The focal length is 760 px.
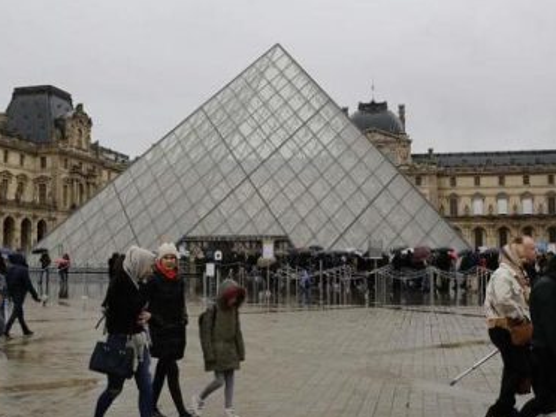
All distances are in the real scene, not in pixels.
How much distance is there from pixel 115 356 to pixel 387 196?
61.1 ft

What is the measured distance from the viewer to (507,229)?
78.4m

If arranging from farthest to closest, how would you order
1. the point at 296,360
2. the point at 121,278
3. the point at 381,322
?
1. the point at 381,322
2. the point at 296,360
3. the point at 121,278

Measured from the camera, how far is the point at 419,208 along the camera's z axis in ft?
74.2

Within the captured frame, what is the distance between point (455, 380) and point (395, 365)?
1.30m

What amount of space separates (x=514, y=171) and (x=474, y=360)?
241 ft

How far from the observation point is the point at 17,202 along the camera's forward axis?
57209 mm

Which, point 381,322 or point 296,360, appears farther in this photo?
point 381,322

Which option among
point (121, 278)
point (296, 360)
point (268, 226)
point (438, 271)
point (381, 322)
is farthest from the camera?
point (268, 226)

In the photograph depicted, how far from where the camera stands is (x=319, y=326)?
12030 millimetres

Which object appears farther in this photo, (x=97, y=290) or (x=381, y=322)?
(x=97, y=290)

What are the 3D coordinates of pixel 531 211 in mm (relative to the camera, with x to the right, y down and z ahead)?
(25164, 281, 77869)

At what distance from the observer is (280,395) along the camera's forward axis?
20.9ft

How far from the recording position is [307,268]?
64.6ft

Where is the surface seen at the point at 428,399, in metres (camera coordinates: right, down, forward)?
(1.21, 1.55, 6.28)

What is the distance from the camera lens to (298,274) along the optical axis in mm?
19267

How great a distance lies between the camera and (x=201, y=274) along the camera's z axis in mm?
24828

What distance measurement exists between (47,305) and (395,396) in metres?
11.5

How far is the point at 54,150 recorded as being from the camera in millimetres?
61061

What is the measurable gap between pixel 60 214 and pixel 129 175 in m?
38.5

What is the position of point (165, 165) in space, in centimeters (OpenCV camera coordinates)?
(-381, -146, 2532)

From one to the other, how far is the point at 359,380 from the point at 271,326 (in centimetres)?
493

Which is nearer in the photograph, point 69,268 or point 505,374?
point 505,374
